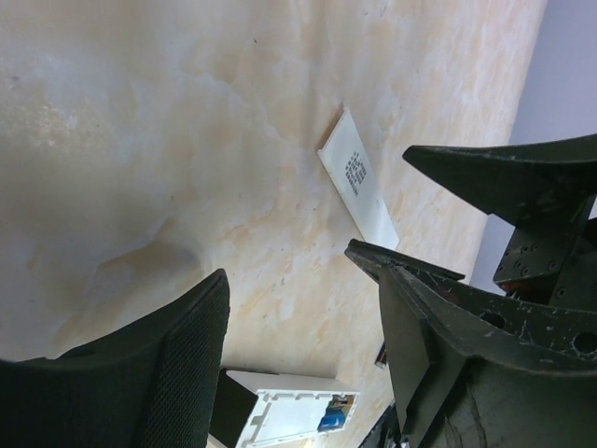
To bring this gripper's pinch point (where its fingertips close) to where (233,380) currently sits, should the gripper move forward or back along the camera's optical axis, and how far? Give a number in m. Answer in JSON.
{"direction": "forward", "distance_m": 0.025}

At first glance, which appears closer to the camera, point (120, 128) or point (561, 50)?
point (120, 128)

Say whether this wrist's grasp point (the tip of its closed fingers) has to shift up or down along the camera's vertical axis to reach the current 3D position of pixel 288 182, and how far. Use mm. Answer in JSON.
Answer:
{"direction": "up", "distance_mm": 38}

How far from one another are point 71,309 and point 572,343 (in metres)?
0.154

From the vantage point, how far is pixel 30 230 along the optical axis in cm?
10.1

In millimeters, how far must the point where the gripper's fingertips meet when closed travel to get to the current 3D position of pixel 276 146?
57

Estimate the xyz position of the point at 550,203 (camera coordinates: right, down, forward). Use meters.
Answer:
(0.126, -0.010, 0.196)

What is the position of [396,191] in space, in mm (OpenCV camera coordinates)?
(72, -23, 293)

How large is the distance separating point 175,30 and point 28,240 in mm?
69

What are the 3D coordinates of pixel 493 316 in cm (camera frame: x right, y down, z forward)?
(7.5, 3.6, 15.1)

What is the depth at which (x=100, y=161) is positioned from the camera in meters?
0.110

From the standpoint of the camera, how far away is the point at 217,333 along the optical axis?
0.402 ft

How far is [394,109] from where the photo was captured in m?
0.251

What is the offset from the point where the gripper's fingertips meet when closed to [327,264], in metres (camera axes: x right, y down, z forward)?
(0.013, 0.005, 0.089)

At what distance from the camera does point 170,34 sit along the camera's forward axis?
11.6 cm

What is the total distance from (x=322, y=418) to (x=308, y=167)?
0.503 ft

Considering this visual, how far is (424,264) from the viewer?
0.179m

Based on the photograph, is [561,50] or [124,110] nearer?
[124,110]

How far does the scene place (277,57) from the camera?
0.153 m

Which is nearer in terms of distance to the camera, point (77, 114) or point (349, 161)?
point (77, 114)

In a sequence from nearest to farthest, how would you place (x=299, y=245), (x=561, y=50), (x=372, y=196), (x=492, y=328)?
(x=492, y=328)
(x=299, y=245)
(x=372, y=196)
(x=561, y=50)

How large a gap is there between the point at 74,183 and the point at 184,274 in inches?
2.11

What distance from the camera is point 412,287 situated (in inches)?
4.89

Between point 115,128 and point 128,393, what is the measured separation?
7.5cm

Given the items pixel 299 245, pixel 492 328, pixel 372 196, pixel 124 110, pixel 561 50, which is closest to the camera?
pixel 492 328

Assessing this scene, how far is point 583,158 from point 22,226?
202mm

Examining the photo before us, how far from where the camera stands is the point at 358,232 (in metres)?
0.261
